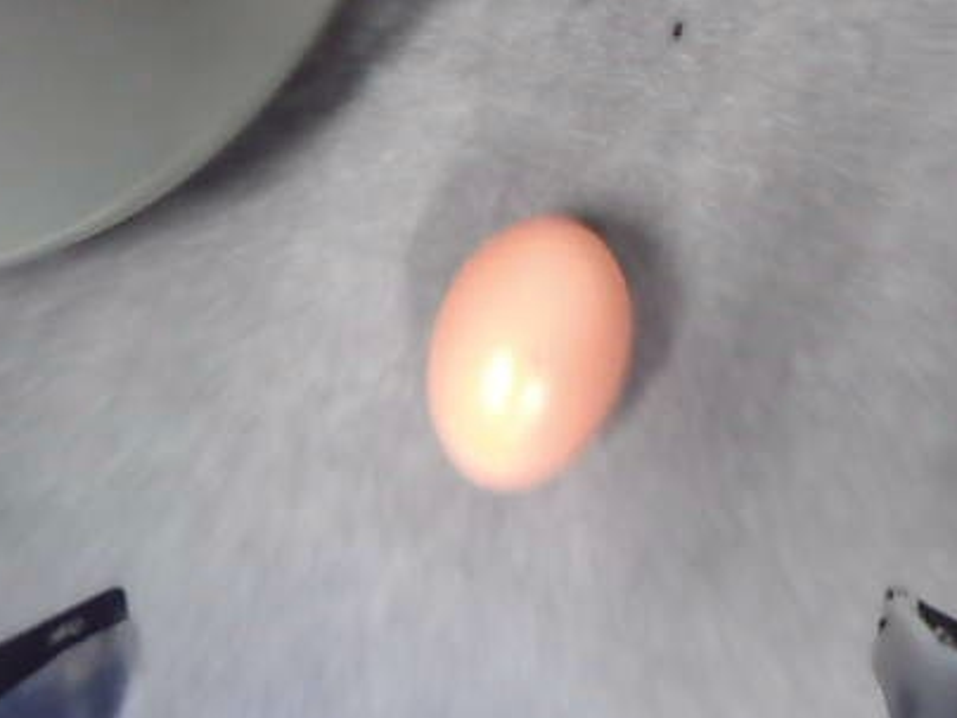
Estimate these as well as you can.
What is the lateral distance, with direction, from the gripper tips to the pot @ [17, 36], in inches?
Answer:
3.3 in left
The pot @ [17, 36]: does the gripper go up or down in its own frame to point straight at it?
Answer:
up
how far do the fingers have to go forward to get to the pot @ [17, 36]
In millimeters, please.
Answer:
79 mm
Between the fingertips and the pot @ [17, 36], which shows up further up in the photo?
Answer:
the pot @ [17, 36]
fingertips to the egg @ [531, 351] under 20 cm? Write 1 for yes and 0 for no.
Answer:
1
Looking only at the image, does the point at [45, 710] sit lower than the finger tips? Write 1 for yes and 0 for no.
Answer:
1
